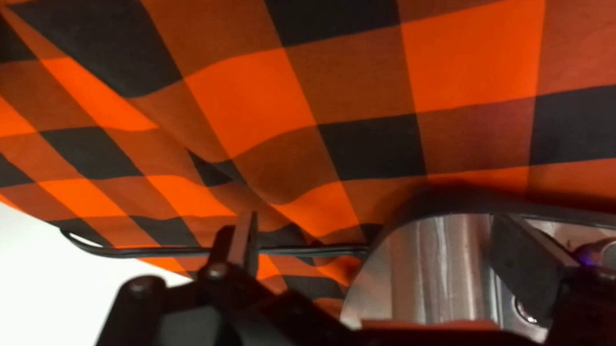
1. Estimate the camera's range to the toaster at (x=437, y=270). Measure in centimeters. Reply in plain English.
The z-distance from the camera to the toaster at (x=437, y=270) is 17.6 cm.
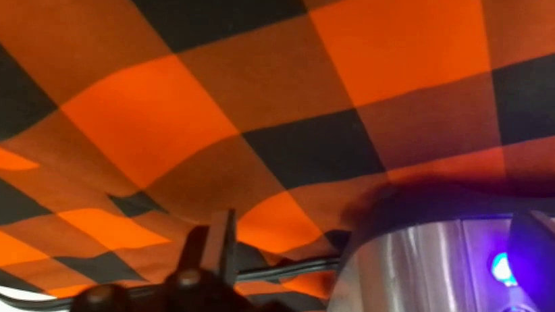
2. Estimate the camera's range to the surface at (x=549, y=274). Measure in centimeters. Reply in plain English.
The z-distance from the camera to the surface at (x=549, y=274) is 13.7 cm.
